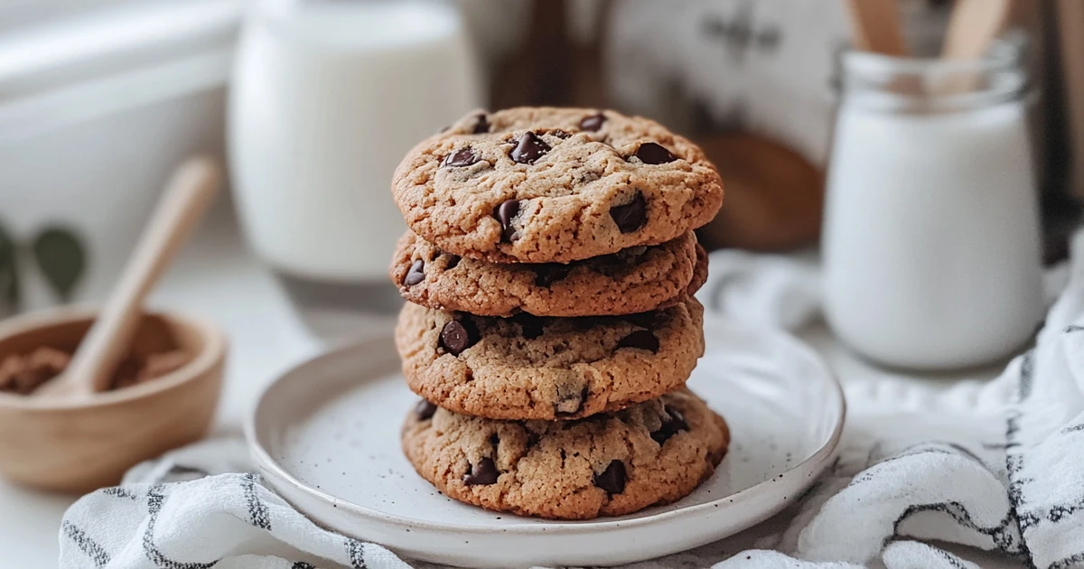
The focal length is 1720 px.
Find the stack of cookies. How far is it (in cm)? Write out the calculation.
Position in the image: (556, 313)
Edges: (543, 108), (569, 518)
Span in pixels = √((569 - 543)² + (518 - 108)²) = 411 px
Physical span ≈ 10.6 cm
Depth = focal length × physical span / span in pixels = 1720 × 10.6 / 411 = 44.4 cm
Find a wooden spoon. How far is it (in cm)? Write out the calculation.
Position in the image: (136, 282)
Edges: (70, 396), (210, 161)
Span in pixels = √((210 - 70)² + (396 - 161)²) = 274 px
Physical span ≈ 9.0 cm
Depth = focal length × physical span / span in pixels = 1720 × 9.0 / 274 = 56.5 cm
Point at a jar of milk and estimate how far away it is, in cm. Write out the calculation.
Position in the image: (932, 211)
Edges: (932, 61), (932, 368)
Span in pixels = 368 - 61 = 307 px
Physical span ≈ 10.0 cm
Depth = focal length × physical span / span in pixels = 1720 × 10.0 / 307 = 56.0 cm
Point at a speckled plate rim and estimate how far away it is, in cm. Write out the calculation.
Position in the image: (557, 526)
Edges: (249, 448), (830, 456)
Span in pixels = √((830 - 249)² + (456 - 448)²) = 581 px
Physical span ≈ 15.5 cm
Depth = focal length × physical span / span in pixels = 1720 × 15.5 / 581 = 45.9 cm
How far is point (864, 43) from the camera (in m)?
0.581
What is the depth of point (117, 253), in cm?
71.0
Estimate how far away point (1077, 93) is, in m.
0.639
